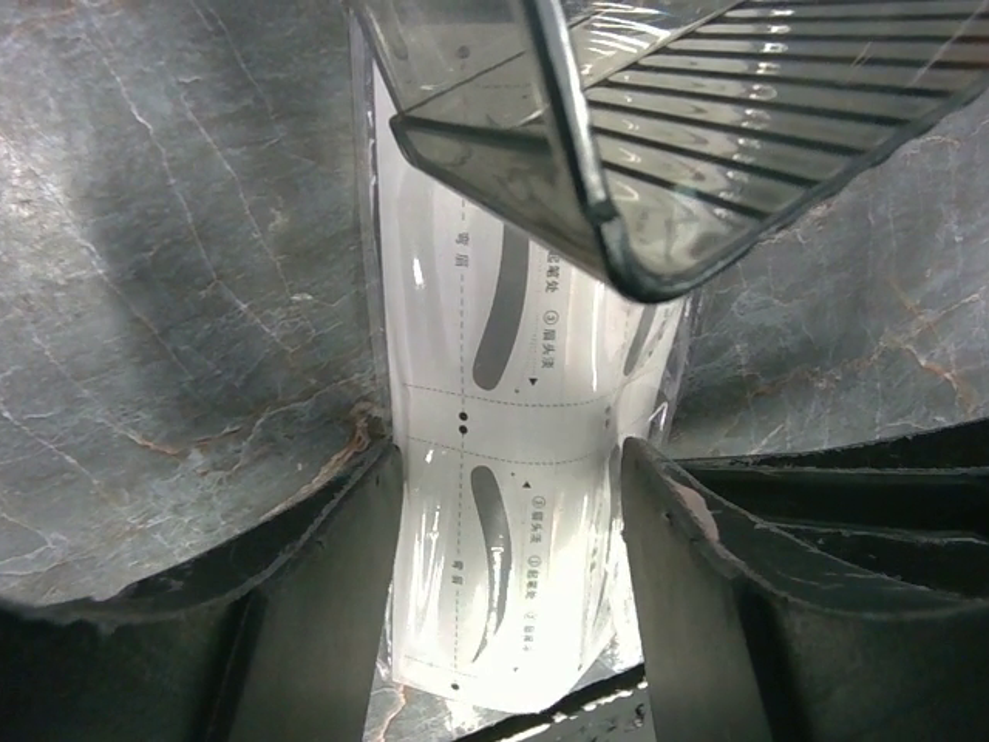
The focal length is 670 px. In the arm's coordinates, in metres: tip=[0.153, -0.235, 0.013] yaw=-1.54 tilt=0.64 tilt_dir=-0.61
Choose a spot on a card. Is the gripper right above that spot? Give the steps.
Card: pixel (529, 357)
Where the gripper would land: (501, 451)
Offset right in the picture ≈ 0.006 m
Offset up in the picture ≈ 0.023 m
Picture right, in the arm's axes = (cos(yaw), sin(yaw)) = (cos(-1.54), sin(-1.54)) = (0.031, -1.000)
Picture up, in the arm's axes = (-sin(yaw), cos(yaw)) = (1.000, 0.031)
Move = offset right × picture right + offset up × picture up = 0.006 × (0.031, -1.000) + 0.023 × (1.000, 0.031) = (0.023, -0.005) m
Target = tip + move = (0.153, -0.235) + (0.023, -0.005) = (0.176, -0.240) m
Distance to move = √(0.023² + (-0.005)²) = 0.024 m
Lined up (within 0.02 m)? 0.024 ≥ 0.02, so no
